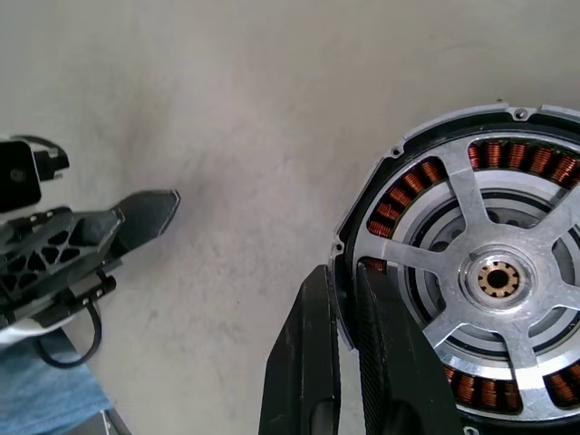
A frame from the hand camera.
(1) Checking: how far is the motor housing near (470,264) from my camera right now, in cm? Roughly is fine.
Solution: around 9 centimetres
(2) Which is further into the scene, pixel (527,293) or pixel (148,168)?
Solution: pixel (148,168)
(3) Is pixel (100,199) nearer to the camera than pixel (401,346), or the other way round?
Solution: pixel (401,346)
(4) Please determine how far apart the motor housing near (470,264) and pixel (401,346) are. Report lengths in cm. Roughly is fine.
Solution: around 4 centimetres
(5) Please give distance of pixel (499,381) from pixel (527,293). Report lengths in cm. Roughly is fine.
Solution: around 2 centimetres
